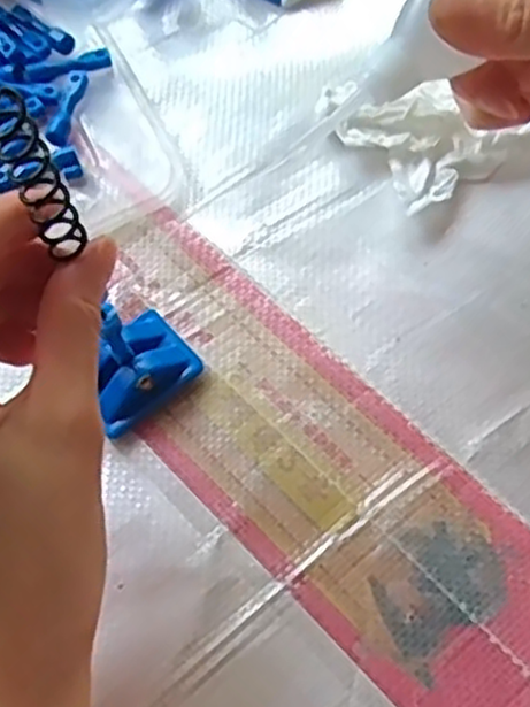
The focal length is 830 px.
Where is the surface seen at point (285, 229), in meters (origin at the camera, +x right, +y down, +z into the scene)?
(0.009, -0.051, 0.344)

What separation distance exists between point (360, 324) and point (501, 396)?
0.06 metres

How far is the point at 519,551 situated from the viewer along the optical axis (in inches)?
10.84

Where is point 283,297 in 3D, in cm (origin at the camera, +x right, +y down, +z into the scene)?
(0.7, -2.2, 32.7)

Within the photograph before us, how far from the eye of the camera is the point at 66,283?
23.2cm

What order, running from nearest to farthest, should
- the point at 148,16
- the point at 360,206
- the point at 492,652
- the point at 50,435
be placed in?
1. the point at 50,435
2. the point at 492,652
3. the point at 360,206
4. the point at 148,16

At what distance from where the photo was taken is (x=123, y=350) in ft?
0.96

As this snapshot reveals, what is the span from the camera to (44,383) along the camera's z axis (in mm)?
220

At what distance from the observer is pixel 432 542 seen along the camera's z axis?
0.28 metres

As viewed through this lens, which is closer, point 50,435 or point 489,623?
point 50,435

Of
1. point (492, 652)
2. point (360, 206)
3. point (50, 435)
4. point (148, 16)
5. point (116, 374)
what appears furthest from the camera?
point (148, 16)

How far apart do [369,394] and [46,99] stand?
19.6 centimetres

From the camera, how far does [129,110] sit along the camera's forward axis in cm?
37.5

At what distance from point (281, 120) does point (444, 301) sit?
11.0 centimetres

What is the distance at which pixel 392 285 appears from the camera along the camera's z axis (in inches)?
12.94

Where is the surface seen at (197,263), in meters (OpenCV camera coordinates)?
(-0.027, -0.036, 0.336)

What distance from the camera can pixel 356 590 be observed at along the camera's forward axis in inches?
10.73

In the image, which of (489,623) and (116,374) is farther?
(116,374)

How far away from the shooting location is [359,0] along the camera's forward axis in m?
0.41

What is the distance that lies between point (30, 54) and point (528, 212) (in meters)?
0.23

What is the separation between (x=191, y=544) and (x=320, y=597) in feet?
0.15

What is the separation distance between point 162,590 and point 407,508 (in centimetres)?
8.7

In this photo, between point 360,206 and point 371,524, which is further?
point 360,206
